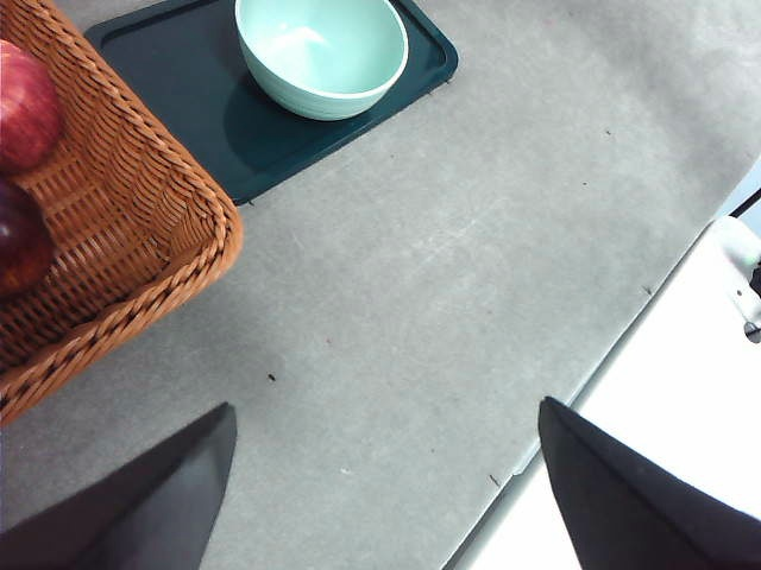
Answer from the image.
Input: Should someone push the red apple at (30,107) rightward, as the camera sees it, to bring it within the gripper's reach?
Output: Yes
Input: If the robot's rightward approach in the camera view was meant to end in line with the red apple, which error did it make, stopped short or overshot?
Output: Overshot
